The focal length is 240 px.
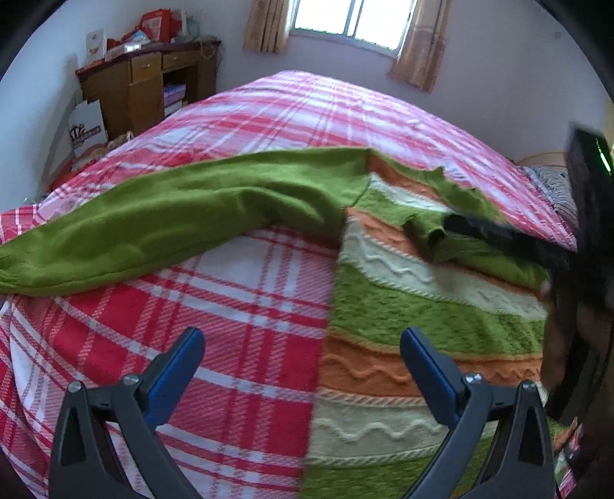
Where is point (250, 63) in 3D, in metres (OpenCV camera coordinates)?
(-0.442, -1.770, 1.511)

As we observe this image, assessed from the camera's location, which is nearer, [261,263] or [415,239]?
[261,263]

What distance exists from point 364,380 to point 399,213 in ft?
0.587

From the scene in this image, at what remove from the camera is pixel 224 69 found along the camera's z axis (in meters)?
1.549

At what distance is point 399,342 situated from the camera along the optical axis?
0.139 meters

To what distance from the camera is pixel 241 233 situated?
0.580ft

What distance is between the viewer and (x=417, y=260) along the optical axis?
19.2cm

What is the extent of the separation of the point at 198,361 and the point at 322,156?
0.837 ft

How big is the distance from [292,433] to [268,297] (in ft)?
0.286

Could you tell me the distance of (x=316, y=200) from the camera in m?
0.193

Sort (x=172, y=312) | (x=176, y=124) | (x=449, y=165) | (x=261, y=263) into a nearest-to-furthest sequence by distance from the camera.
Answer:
1. (x=172, y=312)
2. (x=261, y=263)
3. (x=176, y=124)
4. (x=449, y=165)

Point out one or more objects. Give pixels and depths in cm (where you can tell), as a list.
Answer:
- red plaid bed (238, 314): 14.0 cm
- striped pillow (553, 184)
- curtained window (356, 19)
- white bag (86, 128)
- wooden desk (150, 88): 93.8 cm

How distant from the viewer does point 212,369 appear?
0.117 meters

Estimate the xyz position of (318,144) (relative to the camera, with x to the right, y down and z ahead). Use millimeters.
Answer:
(26, -168, 306)

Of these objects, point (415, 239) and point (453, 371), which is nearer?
point (453, 371)

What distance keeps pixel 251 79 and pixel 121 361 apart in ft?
7.651

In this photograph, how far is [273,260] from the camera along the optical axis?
16.9cm

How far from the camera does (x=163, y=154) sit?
0.743 ft
